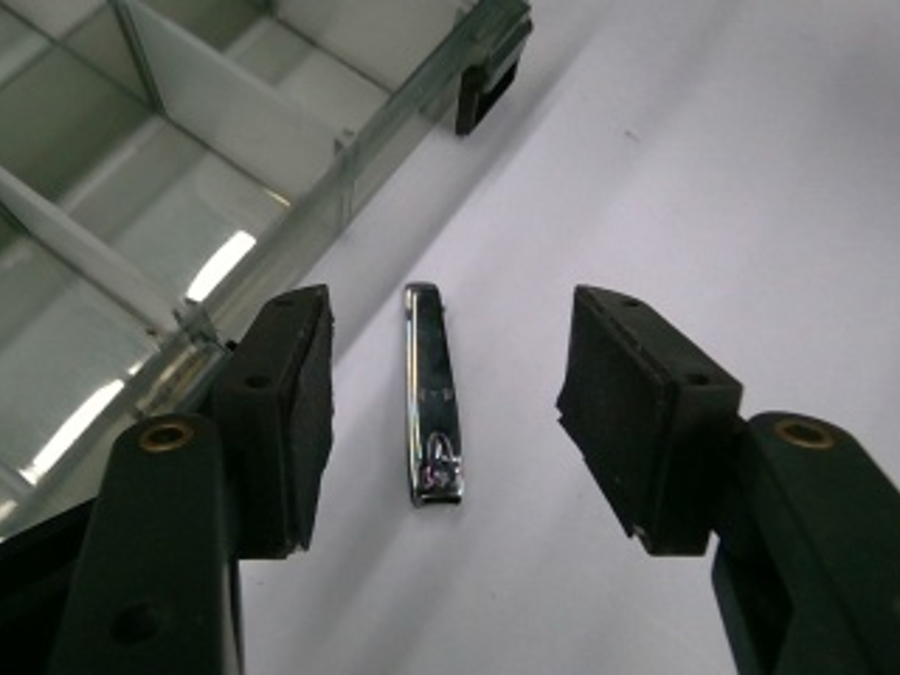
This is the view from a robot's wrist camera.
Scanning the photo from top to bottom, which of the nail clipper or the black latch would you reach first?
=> the black latch
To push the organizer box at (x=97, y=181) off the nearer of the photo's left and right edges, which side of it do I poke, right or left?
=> right
